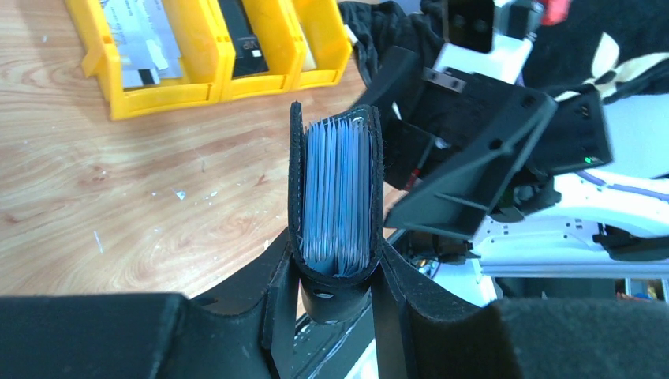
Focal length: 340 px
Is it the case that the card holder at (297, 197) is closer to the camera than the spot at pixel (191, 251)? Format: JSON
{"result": true}

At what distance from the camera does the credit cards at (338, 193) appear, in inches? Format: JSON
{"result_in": 4.4}

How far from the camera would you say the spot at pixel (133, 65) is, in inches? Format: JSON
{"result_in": 14.1}

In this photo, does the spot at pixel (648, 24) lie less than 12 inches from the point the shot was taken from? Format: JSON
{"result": false}

